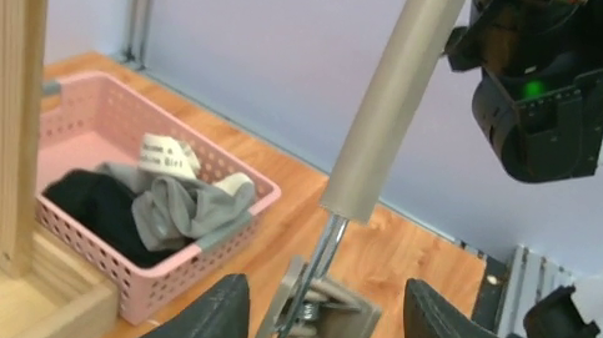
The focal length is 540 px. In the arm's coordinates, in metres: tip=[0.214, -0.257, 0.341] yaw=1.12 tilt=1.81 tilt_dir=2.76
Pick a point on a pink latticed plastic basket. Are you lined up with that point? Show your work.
Pink latticed plastic basket: at (202, 271)
Where the gripper would land if lowered straight down: (326, 286)
Offset right in the picture ~ -0.056 m
Offset up in the picture ~ 0.311 m
Picture right, in the arm's axes = (cos(yaw), sin(yaw)) = (cos(1.12), sin(1.12)) = (0.436, 0.900)
Picture up, in the arm's axes = (-sin(yaw), cos(yaw)) = (-0.900, 0.436)
Move = offset right * picture right + offset up * picture up = -0.056 * (0.436, 0.900) + 0.311 * (-0.900, 0.436) = (-0.304, 0.085) m
Target = tip + move = (0.214, -0.257) + (-0.304, 0.085) = (-0.090, -0.172) m
Distance to move = sqrt((-0.304)**2 + 0.085**2) = 0.316 m
Lined up (within 0.02 m)? 0.316 >= 0.02, so no
